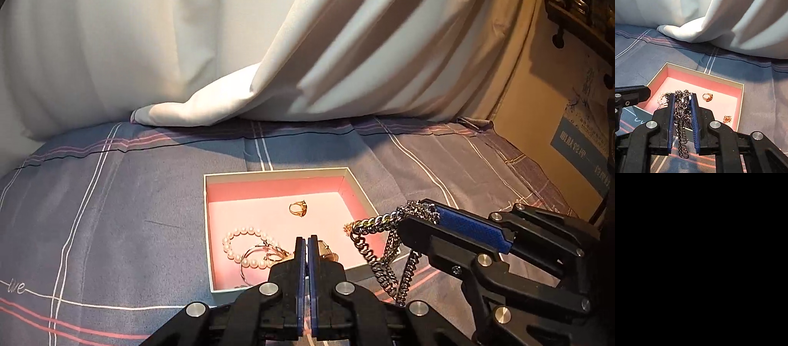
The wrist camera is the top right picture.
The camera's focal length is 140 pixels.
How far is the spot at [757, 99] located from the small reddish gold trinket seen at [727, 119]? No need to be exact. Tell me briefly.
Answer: Straight line: 0.10 m.
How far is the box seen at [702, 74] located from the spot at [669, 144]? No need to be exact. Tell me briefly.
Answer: Straight line: 0.26 m.
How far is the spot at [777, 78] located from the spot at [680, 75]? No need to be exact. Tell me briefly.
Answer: Straight line: 0.30 m.
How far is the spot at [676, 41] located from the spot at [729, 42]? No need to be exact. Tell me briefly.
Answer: Straight line: 0.20 m.
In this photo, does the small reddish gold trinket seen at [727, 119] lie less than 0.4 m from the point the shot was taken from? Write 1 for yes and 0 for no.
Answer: 1
